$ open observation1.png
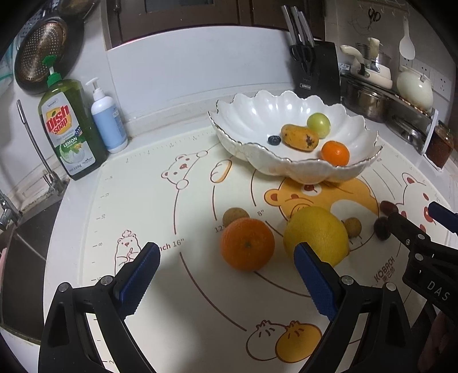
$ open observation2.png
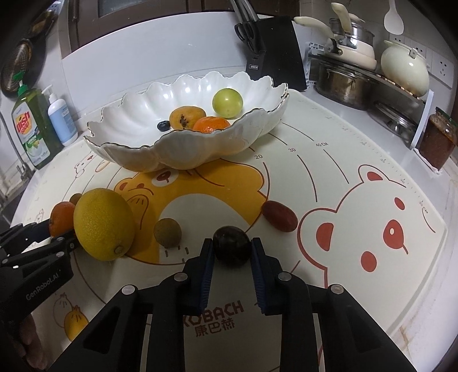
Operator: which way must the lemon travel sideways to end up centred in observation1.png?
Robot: Left
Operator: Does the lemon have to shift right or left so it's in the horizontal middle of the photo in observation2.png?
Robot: Right
